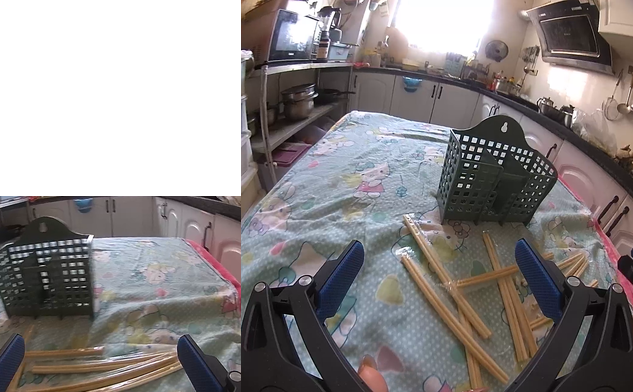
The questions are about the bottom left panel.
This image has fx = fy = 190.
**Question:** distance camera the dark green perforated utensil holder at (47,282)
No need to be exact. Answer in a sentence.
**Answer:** The dark green perforated utensil holder at (47,282) has a depth from the camera of 28cm.

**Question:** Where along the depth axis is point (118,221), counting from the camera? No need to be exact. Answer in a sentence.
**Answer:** The scene depth at point (118,221) is 176cm.

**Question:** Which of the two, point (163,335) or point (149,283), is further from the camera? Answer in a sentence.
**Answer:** Of the pair point (163,335) and point (149,283), the one farther out is point (149,283).

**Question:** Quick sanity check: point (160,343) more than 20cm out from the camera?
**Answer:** Yes.

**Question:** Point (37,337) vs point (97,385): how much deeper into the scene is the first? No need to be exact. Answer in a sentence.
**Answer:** Point (37,337) is more remote from the camera than point (97,385) by 7cm.

